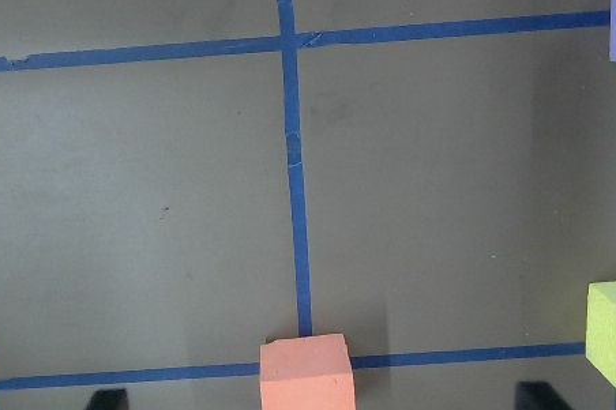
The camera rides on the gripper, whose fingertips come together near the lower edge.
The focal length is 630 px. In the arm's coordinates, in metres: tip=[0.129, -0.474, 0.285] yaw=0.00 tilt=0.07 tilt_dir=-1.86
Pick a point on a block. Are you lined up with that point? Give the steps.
Block: pixel (305, 375)
Spot straight below the gripper: (297, 188)
Error right in the picture: about 0.002 m
Error up in the picture: about -0.116 m
Picture right, in the arm's axes = (cos(yaw), sin(yaw)) = (cos(0.00), sin(0.00)) = (1.000, 0.000)
Picture up, in the arm's axes = (-sin(yaw), cos(yaw)) = (0.000, 1.000)
Move = error right * picture right + error up * picture up = 0.002 * (1.000, 0.000) + (-0.116) * (0.000, 1.000) = (0.002, -0.116) m
Target = tip + move = (0.129, -0.474) + (0.002, -0.116) = (0.131, -0.590) m
Distance to move = sqrt(0.002^2 + (-0.116)^2) = 0.116 m
Lined up (within 0.02 m)? 0.116 >= 0.02, so no
